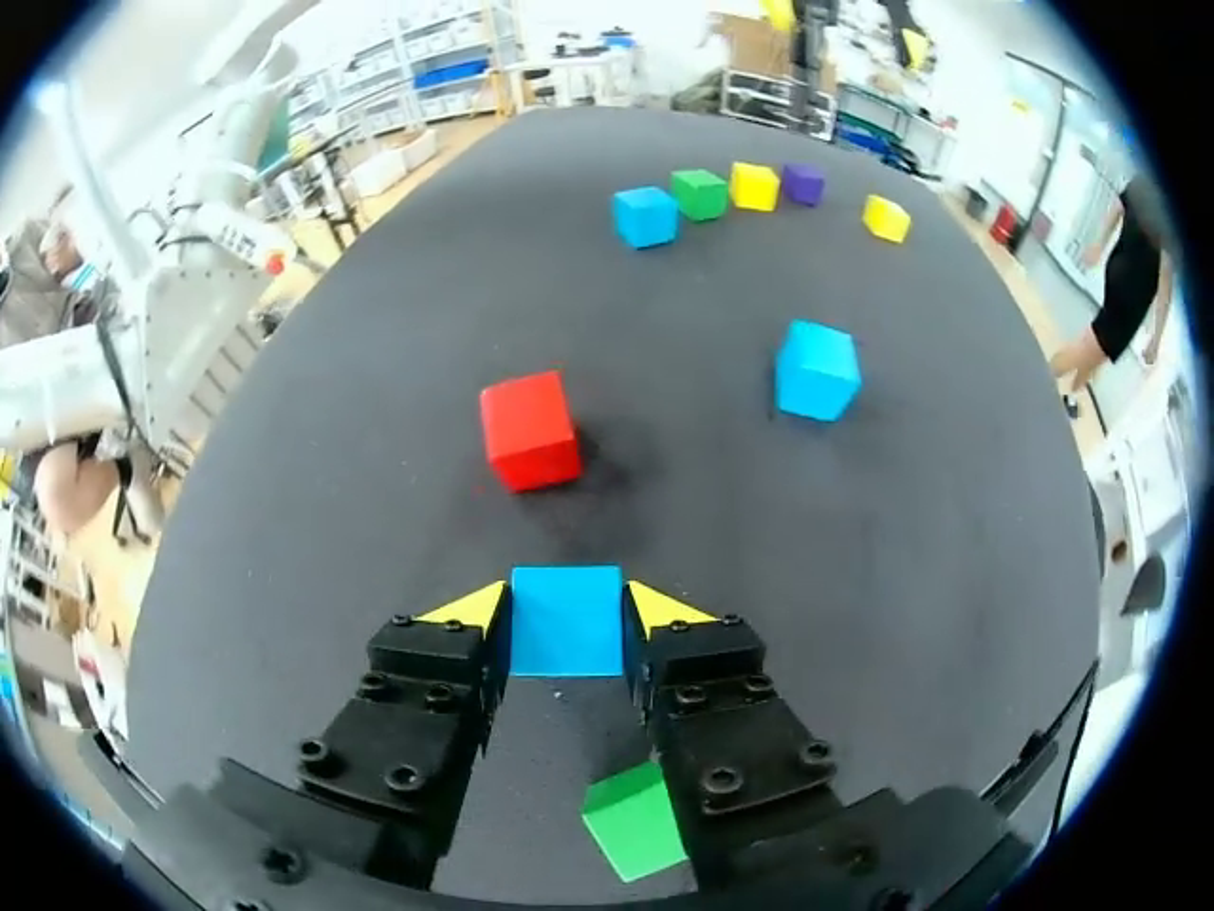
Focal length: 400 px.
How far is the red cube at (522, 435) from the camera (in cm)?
13.8
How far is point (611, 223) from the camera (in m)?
0.255
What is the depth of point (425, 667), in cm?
6.1
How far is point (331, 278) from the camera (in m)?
0.259
